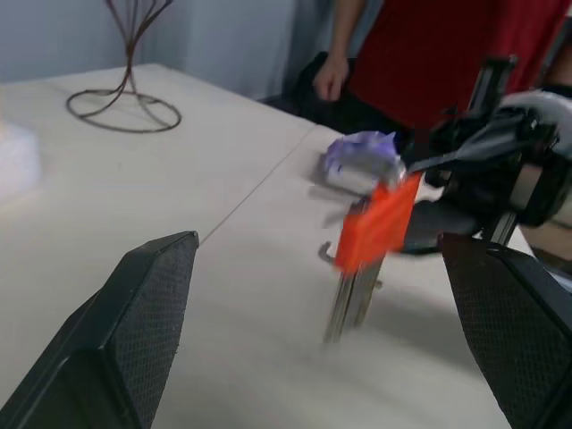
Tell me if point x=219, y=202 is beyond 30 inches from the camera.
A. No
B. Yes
A

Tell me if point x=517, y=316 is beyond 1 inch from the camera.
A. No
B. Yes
B

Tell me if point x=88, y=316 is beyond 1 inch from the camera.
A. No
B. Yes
B

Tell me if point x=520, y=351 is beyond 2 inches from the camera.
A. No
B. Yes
B

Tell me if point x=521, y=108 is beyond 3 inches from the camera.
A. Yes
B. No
A

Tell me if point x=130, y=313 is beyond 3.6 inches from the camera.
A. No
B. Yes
A

